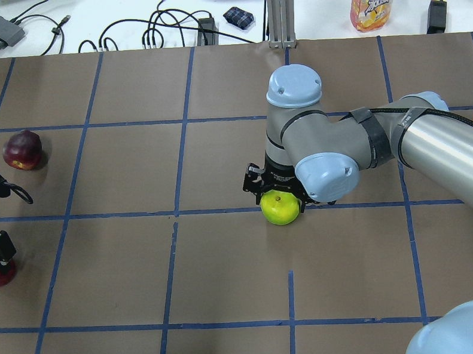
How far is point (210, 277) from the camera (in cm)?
83.1
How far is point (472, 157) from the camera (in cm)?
42.2
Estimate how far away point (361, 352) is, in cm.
75.7
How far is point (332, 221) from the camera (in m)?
0.865
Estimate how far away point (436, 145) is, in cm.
47.0
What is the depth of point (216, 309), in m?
0.803
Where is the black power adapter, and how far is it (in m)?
(437, 10), 1.174 m
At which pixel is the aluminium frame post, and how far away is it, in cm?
(281, 22), 99.6 cm
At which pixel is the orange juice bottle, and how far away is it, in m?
(366, 15), 1.146 m
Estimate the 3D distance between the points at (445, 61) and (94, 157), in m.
0.872
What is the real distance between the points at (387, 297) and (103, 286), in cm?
55.9
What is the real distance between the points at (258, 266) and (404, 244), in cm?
29.5
